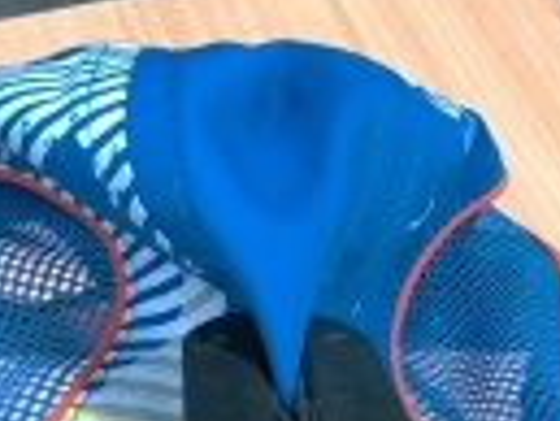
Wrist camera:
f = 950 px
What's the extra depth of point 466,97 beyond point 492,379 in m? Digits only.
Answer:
0.381
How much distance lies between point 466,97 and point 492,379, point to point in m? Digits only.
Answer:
0.395
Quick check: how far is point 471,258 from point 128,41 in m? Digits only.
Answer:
0.370
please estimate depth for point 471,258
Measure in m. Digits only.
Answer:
0.153
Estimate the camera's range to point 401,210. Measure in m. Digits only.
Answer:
0.140
